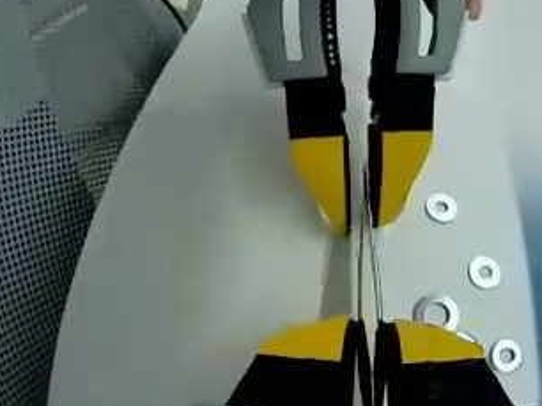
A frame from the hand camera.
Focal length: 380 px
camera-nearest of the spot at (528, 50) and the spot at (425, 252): The spot at (425, 252)
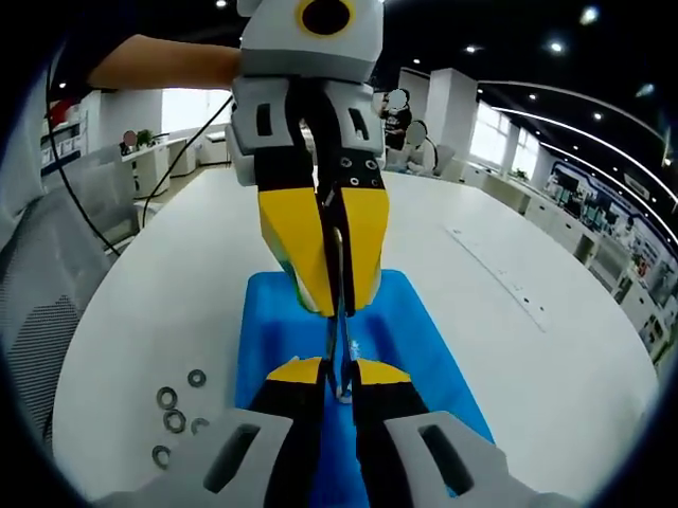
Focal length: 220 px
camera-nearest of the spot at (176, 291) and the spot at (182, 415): The spot at (182, 415)
